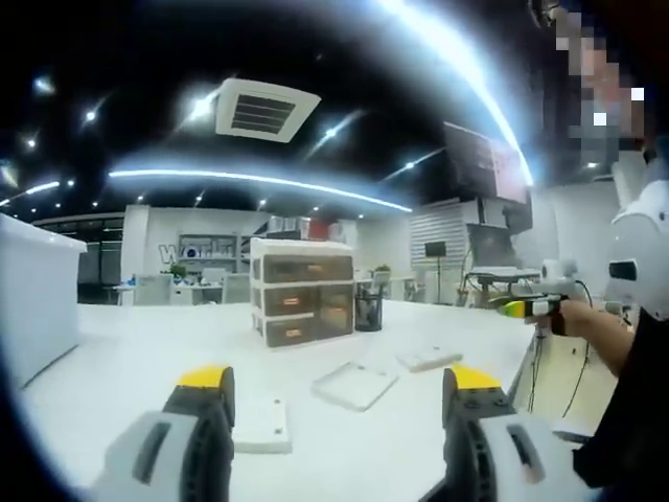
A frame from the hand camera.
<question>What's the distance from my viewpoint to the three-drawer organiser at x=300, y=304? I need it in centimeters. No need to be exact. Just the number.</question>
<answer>47</answer>
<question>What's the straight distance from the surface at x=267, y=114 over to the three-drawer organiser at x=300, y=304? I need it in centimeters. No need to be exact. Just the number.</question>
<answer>215</answer>
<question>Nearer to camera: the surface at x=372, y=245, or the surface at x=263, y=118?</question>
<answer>surface at x=263, y=118</answer>
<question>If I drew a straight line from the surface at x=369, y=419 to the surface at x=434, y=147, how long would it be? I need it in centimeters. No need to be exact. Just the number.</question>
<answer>355</answer>
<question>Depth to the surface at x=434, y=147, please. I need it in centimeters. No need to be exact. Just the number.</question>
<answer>279</answer>
